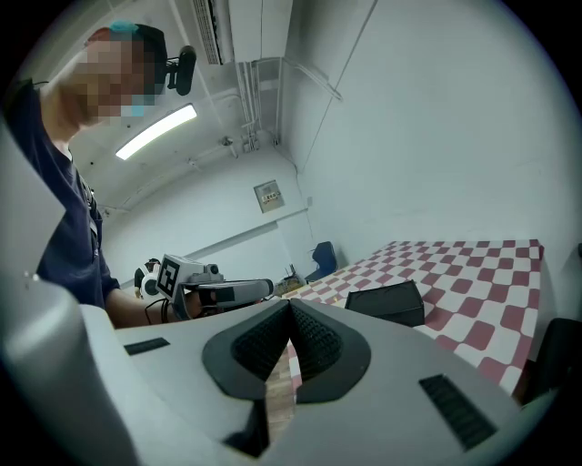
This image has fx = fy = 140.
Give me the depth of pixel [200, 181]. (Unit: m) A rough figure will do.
Roughly 2.44 meters.

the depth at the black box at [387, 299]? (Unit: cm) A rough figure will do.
It's 36 centimeters away.

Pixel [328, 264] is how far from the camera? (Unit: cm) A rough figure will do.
Pixel [328, 264] sits about 194 centimeters away.

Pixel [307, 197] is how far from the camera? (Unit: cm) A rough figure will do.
I'd say 258 centimeters.

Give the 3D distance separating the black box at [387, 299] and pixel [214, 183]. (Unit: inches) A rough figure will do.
About 120 inches.

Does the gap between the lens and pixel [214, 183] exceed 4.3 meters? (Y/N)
N.

